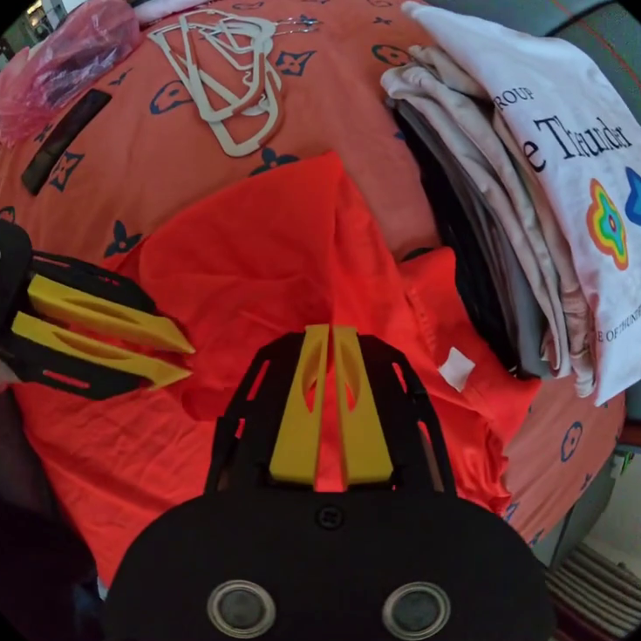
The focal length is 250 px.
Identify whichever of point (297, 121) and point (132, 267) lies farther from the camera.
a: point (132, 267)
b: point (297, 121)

b

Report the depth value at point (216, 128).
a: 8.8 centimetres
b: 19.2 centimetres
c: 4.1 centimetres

b

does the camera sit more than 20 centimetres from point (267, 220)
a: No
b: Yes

a

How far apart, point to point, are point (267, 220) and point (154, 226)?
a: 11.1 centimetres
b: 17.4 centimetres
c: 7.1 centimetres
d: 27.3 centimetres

a

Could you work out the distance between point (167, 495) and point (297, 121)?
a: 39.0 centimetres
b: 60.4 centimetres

a

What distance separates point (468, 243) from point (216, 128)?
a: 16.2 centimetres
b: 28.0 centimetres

b

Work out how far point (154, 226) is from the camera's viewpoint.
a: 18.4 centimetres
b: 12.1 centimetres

a

